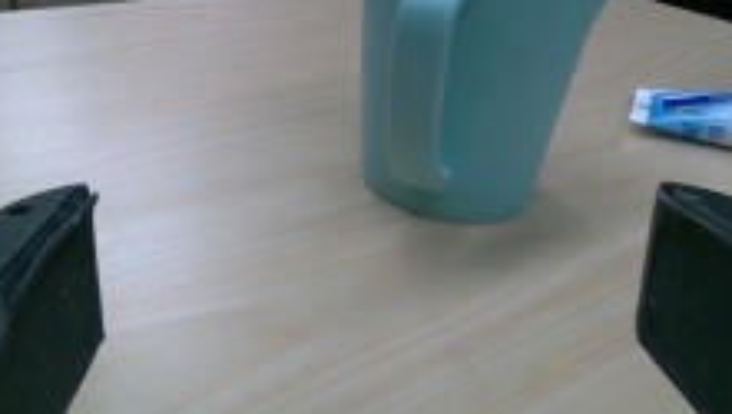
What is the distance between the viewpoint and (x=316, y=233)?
250mm

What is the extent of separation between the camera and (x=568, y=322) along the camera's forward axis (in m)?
0.223

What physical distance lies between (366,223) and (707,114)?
192mm

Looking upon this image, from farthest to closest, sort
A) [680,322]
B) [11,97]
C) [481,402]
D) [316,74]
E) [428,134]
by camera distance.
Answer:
1. [316,74]
2. [11,97]
3. [428,134]
4. [481,402]
5. [680,322]

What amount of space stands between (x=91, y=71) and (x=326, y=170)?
0.158m

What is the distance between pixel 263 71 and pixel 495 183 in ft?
0.578

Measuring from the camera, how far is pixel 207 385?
182 mm

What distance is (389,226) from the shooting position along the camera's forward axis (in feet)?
0.854

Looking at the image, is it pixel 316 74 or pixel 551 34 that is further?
pixel 316 74

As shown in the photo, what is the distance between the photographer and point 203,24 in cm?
45.4

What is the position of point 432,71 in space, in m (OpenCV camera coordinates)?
(0.018, -0.038, 0.204)

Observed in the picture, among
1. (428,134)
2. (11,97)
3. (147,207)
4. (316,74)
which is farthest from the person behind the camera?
(316,74)

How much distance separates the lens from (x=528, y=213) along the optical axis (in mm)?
280

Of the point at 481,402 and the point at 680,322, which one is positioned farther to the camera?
the point at 481,402

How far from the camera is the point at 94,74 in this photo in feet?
1.178

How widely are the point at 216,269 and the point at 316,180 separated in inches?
2.82

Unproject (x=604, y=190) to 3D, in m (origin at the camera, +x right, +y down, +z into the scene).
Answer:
(0.096, -0.007, 0.304)

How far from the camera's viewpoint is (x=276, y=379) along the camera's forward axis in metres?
0.187

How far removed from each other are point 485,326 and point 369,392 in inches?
1.83

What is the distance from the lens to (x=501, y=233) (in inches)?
10.41

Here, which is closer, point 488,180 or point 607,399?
point 607,399

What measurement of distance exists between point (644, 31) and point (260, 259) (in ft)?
1.374

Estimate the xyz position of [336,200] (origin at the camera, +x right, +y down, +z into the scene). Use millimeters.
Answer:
(-12, -3, 272)
